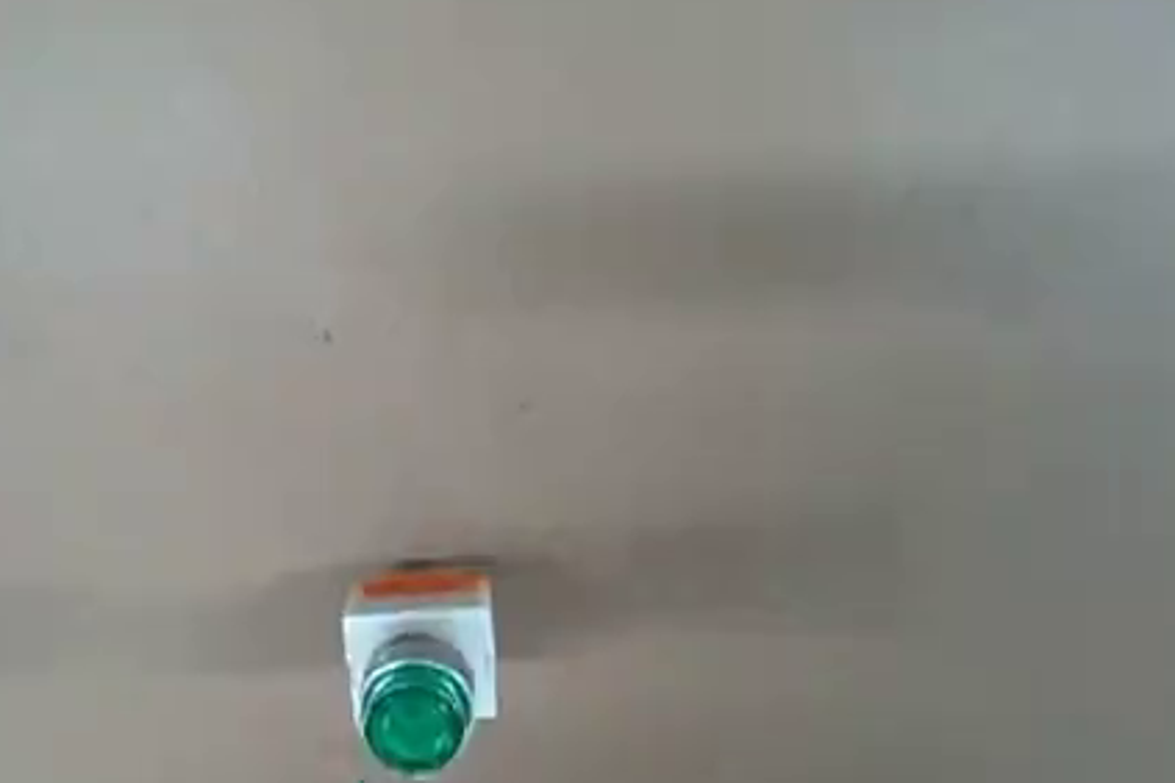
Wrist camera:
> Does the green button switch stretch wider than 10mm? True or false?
True
